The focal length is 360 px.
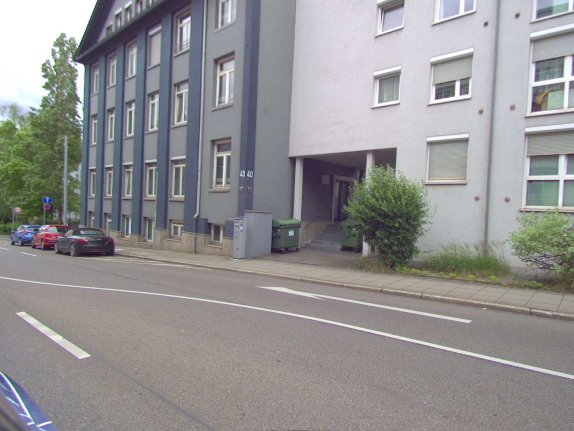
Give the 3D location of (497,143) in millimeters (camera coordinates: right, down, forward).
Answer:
(6567, -2181, 10921)

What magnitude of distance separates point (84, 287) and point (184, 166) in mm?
11216

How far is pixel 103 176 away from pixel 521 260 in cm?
2543

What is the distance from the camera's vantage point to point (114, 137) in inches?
962

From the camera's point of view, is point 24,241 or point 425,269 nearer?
point 425,269

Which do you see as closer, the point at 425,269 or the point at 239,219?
the point at 425,269

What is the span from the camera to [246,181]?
15.1m

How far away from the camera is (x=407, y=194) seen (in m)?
10.2

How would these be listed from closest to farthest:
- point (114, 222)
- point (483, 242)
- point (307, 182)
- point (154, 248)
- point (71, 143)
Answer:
point (483, 242) < point (307, 182) < point (154, 248) < point (114, 222) < point (71, 143)

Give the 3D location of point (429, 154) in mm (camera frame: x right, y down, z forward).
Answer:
(5079, -2111, 12537)

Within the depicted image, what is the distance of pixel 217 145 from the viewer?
17354 millimetres

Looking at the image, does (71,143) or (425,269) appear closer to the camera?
(425,269)

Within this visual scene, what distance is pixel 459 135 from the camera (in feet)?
38.4

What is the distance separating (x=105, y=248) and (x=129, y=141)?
327 inches

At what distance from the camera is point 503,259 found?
9745 millimetres

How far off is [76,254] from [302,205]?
1089 cm

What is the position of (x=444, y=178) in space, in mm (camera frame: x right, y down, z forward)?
(5422, -1239, 12155)

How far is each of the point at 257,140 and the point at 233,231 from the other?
3973 millimetres

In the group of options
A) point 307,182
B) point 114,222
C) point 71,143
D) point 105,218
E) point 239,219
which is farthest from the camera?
point 71,143

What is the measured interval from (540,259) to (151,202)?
739 inches

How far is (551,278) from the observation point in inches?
336

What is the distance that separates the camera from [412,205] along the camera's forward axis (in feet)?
34.0

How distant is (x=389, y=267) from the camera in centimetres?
1071
